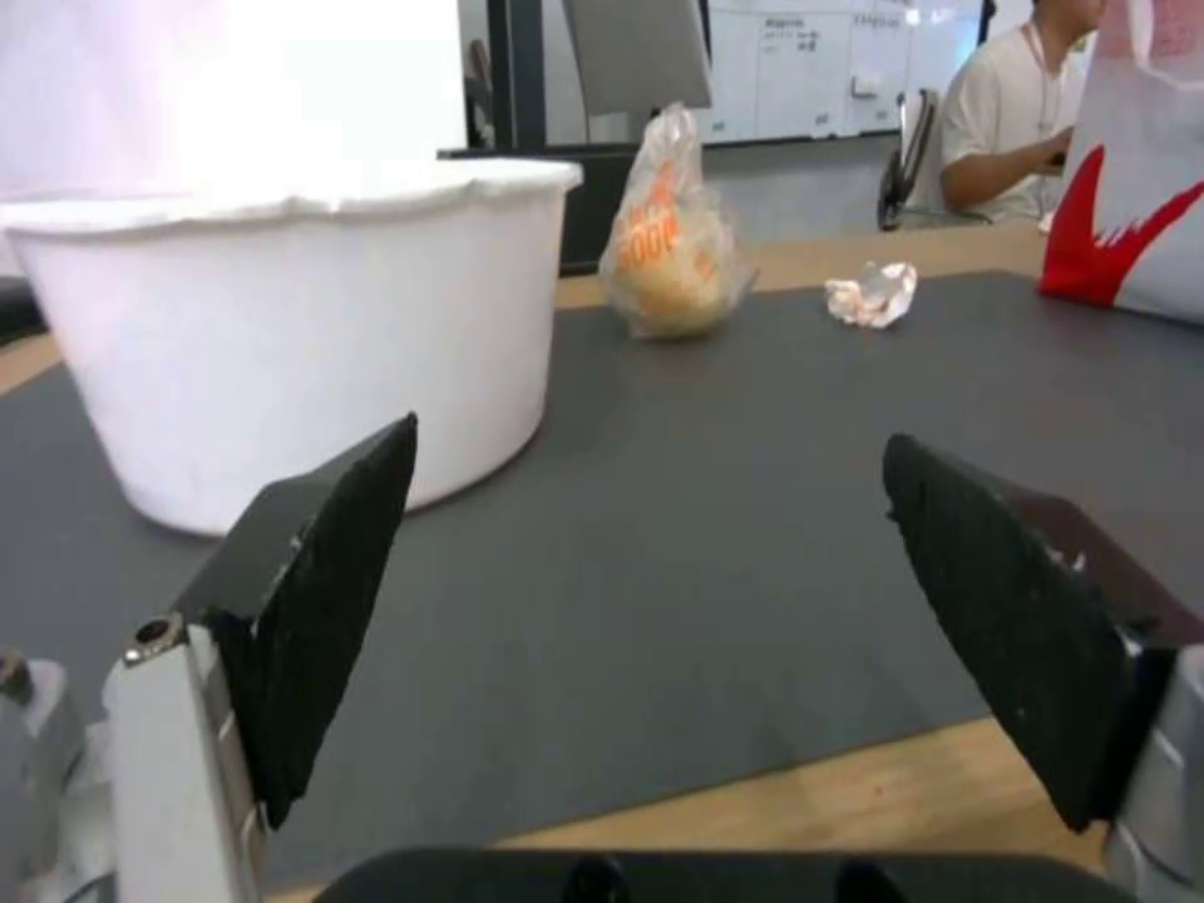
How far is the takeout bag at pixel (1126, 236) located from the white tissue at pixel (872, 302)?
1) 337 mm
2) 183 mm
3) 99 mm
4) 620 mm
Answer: 2)
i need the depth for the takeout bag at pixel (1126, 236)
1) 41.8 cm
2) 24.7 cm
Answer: 1)
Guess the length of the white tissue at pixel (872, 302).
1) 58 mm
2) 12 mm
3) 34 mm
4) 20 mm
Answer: 1)
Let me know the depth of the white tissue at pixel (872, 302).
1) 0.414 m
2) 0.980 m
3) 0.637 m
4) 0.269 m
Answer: 1)
